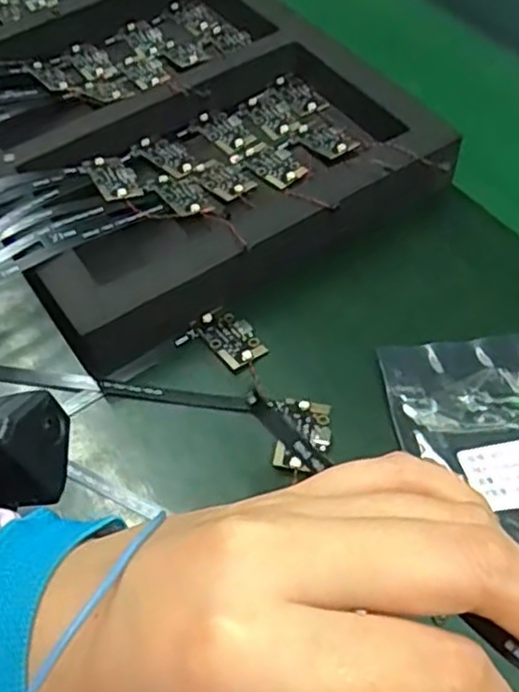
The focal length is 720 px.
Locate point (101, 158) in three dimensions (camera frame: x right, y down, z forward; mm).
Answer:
(-87, -101, 397)

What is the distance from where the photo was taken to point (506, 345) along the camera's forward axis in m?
0.34

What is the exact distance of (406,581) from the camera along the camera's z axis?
0.449ft

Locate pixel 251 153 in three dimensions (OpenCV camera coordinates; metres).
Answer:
(-0.005, -0.107, 0.415)

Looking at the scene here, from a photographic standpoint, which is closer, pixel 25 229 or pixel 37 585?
pixel 37 585

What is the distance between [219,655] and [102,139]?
0.33 meters

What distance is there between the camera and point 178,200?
38.5cm

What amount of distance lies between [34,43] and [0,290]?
0.18 m

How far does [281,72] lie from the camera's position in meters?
0.45

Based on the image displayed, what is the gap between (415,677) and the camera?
127 mm

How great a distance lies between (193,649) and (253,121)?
35.8cm

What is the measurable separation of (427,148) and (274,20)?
14.2 cm

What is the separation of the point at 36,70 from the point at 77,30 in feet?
0.15

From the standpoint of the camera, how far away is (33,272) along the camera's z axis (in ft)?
1.10

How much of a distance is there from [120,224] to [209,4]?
0.767 ft

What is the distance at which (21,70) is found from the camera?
45.6cm

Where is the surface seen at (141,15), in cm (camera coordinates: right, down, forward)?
(-8.2, -22.4, 50.8)

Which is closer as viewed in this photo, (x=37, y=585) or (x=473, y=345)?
(x=37, y=585)

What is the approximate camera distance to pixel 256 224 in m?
0.35

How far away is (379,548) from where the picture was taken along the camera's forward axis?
140 millimetres
